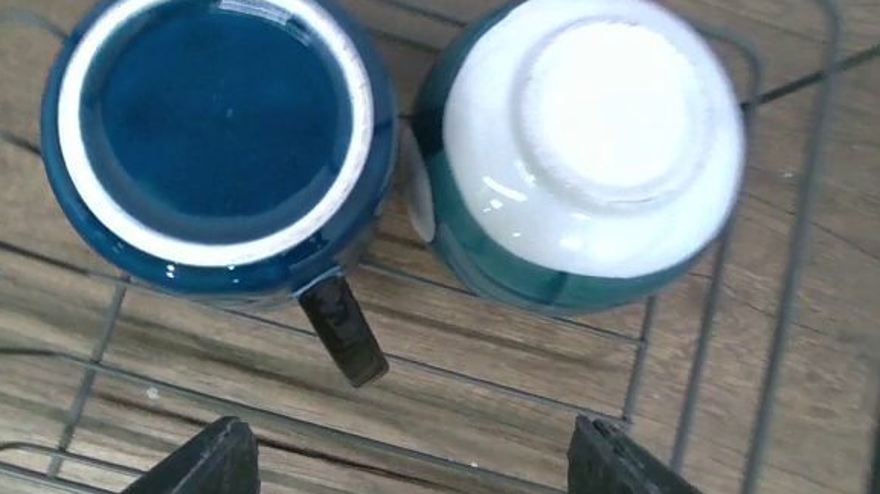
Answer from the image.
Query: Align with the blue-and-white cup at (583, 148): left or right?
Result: Right
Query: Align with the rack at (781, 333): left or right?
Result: Right
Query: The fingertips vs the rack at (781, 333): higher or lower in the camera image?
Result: Lower
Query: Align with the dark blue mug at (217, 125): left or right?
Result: Left
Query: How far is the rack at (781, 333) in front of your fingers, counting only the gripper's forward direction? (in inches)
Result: Approx. 5.7in
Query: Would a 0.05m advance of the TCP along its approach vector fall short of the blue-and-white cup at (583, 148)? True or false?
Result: True
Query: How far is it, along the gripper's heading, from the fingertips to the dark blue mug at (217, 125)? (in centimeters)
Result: Approx. 6.4cm
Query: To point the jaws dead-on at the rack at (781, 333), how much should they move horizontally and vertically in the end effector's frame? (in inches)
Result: Right by 6.3in and down by 2.9in
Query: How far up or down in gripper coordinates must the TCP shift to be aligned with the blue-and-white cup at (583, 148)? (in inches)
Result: Up by 1.0in
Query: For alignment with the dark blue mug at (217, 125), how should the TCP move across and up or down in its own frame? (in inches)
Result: Left by 1.8in and up by 1.4in
